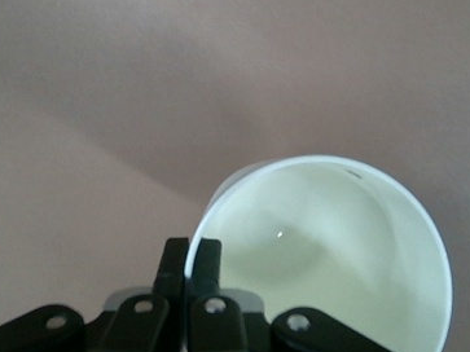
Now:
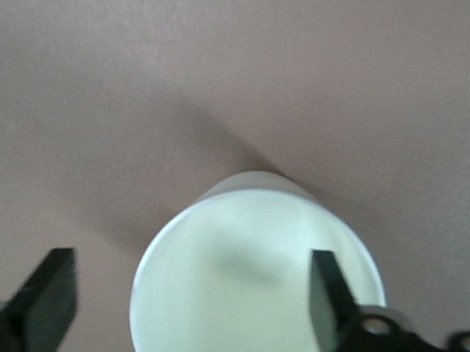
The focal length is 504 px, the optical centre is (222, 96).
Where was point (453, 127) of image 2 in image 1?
[395, 67]
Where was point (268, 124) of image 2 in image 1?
[238, 64]
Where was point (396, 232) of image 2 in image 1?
[346, 156]
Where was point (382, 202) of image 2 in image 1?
[334, 130]
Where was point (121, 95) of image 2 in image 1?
[115, 39]
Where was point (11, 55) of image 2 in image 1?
[24, 6]
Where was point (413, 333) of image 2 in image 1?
on the gripper
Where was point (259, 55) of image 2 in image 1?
[231, 5]
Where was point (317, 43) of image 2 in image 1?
out of view
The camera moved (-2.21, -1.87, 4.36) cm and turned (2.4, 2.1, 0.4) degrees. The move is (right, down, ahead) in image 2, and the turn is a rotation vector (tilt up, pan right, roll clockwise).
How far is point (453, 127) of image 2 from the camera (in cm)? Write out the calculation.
Match in image 1: (395, 67)
Lens distortion: small
Without the rotation = (395, 67) rotated by (-2.4, -2.1, -0.4) degrees = (374, 87)
Shift in x = 374 - 453 = -79 px
Pixels from centre = 374 - 222 = 152 px
Depth = (focal length * move right - pixels from centre * move ahead) / shift = (504 * (-2.21) - 152 * 4.36) / (-79) = (-1113.84 - 662.72) / (-79) = -1776.56 / (-79) = 22.5 cm
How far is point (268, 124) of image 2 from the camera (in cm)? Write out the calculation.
Match in image 1: (238, 64)
Lens distortion: small
Without the rotation = (238, 64) rotated by (-2.4, -2.1, -0.4) degrees = (219, 85)
Shift in x = 219 - 268 = -49 px
Pixels from centre = 219 - 222 = -3 px
Depth = (focal length * move right - pixels from centre * move ahead) / shift = (504 * (-2.21) - (-3) * 4.36) / (-49) = (-1113.84 - (-13.08)) / (-49) = -1100.76 / (-49) = 22.5 cm
